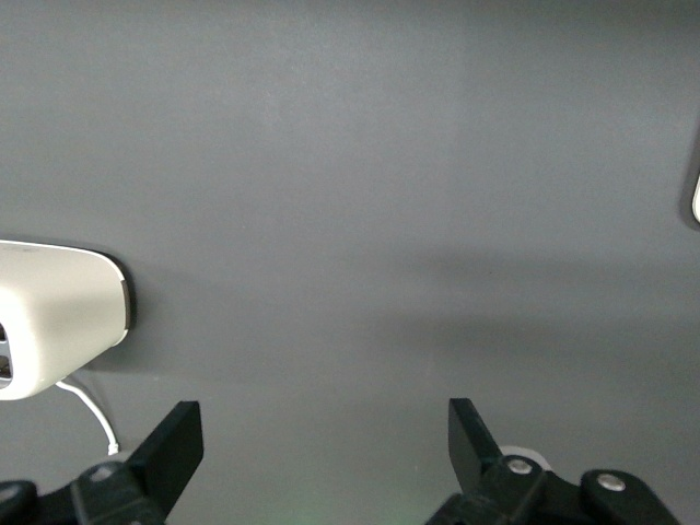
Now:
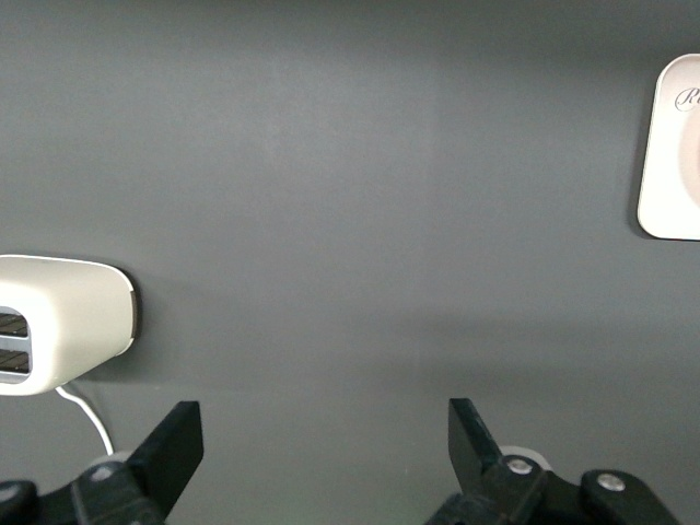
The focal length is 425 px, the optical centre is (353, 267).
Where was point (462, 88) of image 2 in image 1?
[493, 50]
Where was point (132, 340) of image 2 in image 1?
[127, 331]
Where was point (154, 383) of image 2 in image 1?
[153, 374]
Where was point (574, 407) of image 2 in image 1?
[600, 409]
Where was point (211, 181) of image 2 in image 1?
[204, 159]
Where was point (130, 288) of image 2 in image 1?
[121, 277]
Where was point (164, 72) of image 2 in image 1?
[145, 32]
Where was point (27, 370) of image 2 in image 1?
[9, 374]
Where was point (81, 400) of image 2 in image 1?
[79, 390]
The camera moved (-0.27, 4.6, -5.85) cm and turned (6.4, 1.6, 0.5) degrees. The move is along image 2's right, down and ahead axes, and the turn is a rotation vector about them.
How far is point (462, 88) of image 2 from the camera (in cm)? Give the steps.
In image 1: (493, 50)
Lens distortion: small
Corrected for the turn = (493, 50) rotated by (-6.4, -1.6, -0.5) degrees = (472, 107)
Shift in y = 107 - 88 = 19 px
Pixels from centre = 107 - 267 = -160 px
Depth = (focal length * move down - pixels from centre * move ahead) / shift = (425 * 4.6 - (-160) * (-5.85)) / 19 = (1955 - 936) / 19 = 1019 / 19 = 53.6 cm
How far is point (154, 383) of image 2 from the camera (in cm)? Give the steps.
In image 1: (153, 374)
Lens distortion: small
Corrected for the turn = (153, 374) rotated by (-6.4, -1.6, -0.5) degrees = (132, 430)
Shift in y = 430 - 383 = 47 px
Pixels from centre = 430 - 267 = 163 px
Depth = (focal length * move down - pixels from centre * move ahead) / shift = (425 * 4.6 - 163 * (-5.85)) / 47 = (1955 - (-953.55)) / 47 = 2908.55 / 47 = 61.9 cm
